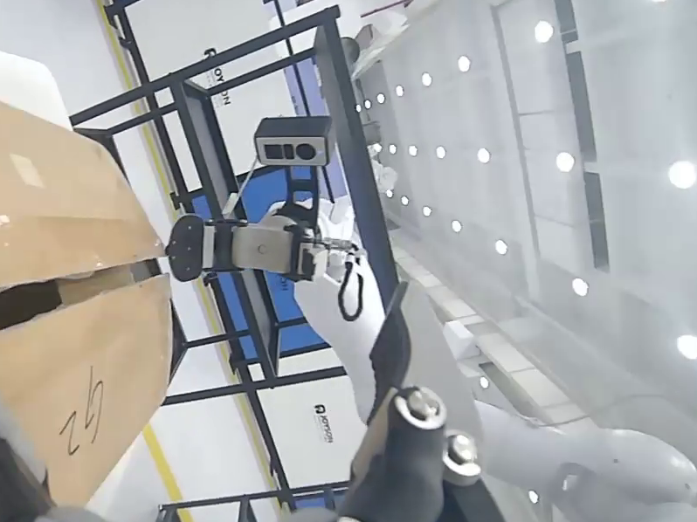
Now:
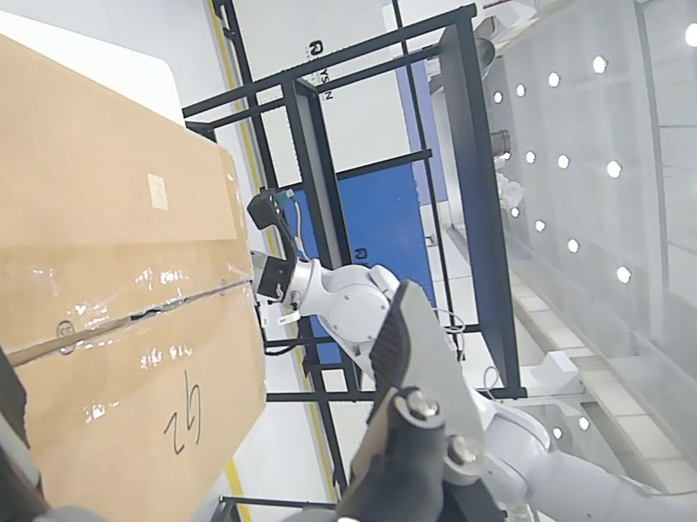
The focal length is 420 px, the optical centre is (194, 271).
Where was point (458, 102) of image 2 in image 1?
[333, 97]
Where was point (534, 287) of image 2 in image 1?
[427, 266]
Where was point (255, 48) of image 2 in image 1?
[153, 57]
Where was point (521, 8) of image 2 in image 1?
[394, 16]
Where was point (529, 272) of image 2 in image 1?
[422, 253]
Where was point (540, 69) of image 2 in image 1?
[413, 70]
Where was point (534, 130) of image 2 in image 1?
[414, 126]
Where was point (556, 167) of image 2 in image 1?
[435, 157]
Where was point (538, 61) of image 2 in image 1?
[411, 63]
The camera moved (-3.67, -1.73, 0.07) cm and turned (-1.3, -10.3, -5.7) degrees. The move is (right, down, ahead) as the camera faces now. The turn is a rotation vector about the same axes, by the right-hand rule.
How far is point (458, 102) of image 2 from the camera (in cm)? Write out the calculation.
Match in image 1: (333, 97)
Lens distortion: too large to triangulate
Depth ~ 84.0 cm
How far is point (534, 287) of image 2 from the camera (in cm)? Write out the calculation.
Match in image 1: (427, 266)
Lens distortion: too large to triangulate
Depth ~ 489.3 cm
